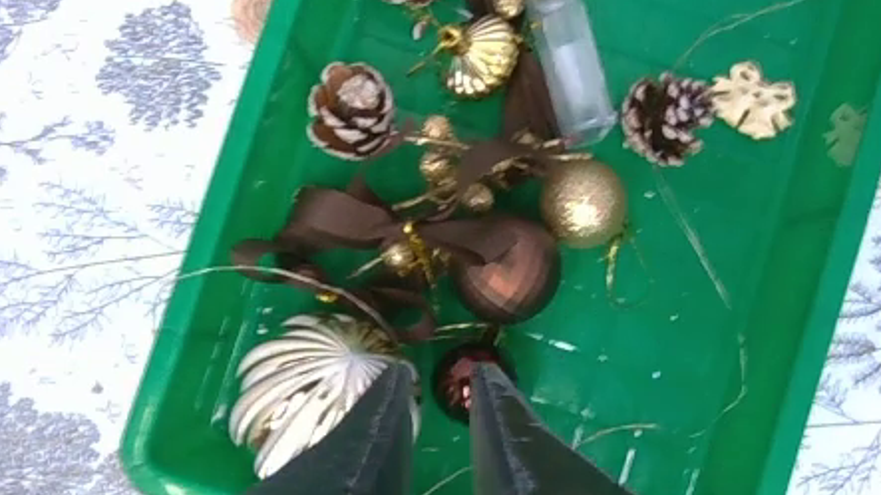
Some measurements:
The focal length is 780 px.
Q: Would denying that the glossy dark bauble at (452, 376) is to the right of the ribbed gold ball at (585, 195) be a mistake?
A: No.
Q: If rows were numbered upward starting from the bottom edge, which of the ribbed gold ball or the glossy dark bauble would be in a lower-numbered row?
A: The glossy dark bauble.
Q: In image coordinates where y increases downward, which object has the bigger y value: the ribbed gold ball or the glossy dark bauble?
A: The glossy dark bauble.
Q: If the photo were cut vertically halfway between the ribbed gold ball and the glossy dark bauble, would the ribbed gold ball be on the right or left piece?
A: Right.
